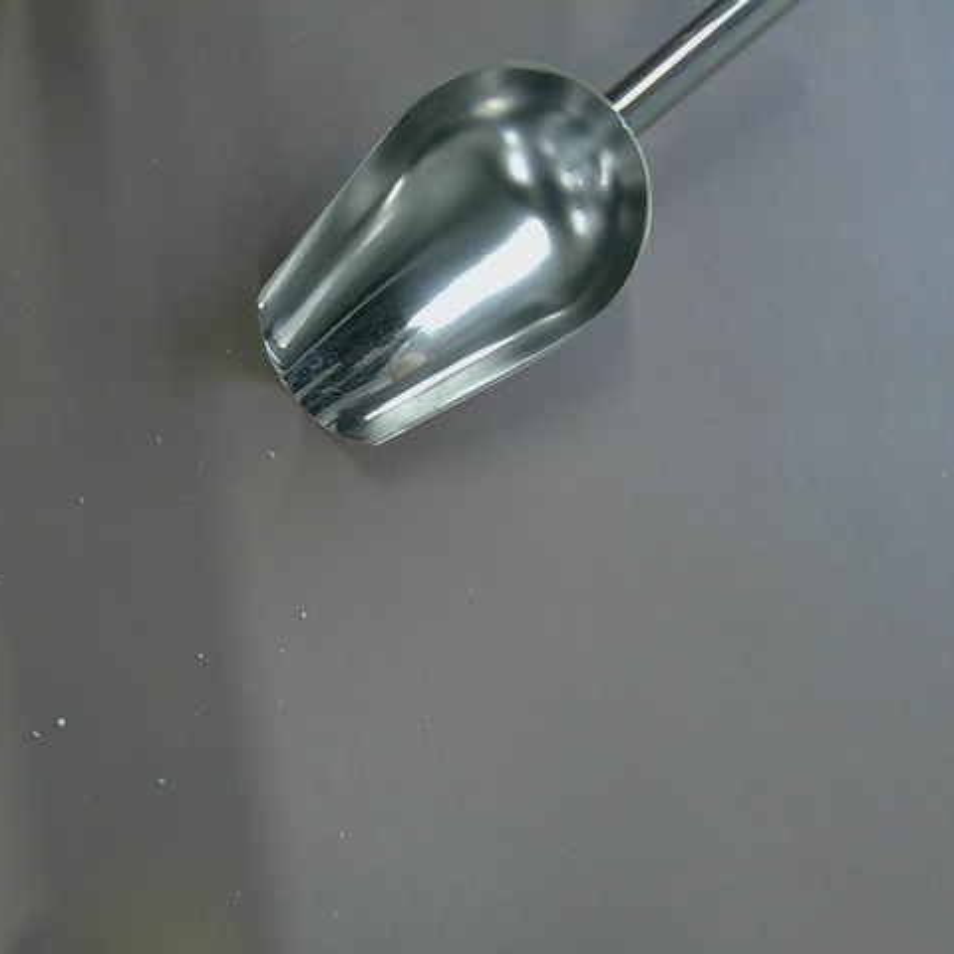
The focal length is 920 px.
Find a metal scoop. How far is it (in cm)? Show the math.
Position in the image: (462, 251)
Endpoints: (434, 89), (625, 280)
Size in pixels = √((625 - 434)² + (280 - 89)²) = 270 px
Real size ≈ 9.2 cm
Distance = focal length · real size / size in pixels = 920 · 9.2 / 270 = 31.3 cm
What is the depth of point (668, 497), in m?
0.35
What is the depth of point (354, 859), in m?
0.36
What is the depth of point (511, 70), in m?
0.31
